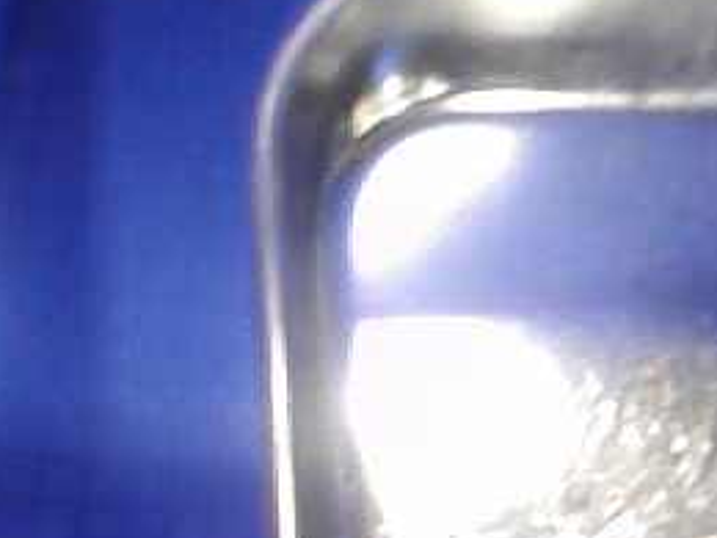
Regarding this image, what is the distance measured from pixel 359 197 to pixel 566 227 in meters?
0.032

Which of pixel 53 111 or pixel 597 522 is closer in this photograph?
pixel 597 522

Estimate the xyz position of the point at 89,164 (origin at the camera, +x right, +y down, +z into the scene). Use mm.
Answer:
(-139, -54, 696)

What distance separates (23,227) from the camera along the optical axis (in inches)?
26.58

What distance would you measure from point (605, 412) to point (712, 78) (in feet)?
0.161

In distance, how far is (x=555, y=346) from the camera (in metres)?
0.188

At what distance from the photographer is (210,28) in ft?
2.408

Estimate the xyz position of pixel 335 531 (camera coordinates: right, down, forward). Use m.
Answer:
(-0.003, 0.029, 0.149)

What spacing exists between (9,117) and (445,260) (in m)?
0.556

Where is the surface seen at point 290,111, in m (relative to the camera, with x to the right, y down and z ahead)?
(-0.007, -0.017, 0.150)

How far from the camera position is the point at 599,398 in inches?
7.41

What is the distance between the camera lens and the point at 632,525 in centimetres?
18.2

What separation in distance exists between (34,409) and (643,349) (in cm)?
49.1

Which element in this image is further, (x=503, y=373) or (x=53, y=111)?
(x=53, y=111)

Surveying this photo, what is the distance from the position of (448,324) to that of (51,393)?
0.489 meters

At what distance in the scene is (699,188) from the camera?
0.581 ft

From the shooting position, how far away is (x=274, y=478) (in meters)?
0.135

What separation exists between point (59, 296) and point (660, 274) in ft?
1.680

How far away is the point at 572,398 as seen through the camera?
187 millimetres

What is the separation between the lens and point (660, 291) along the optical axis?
0.626ft
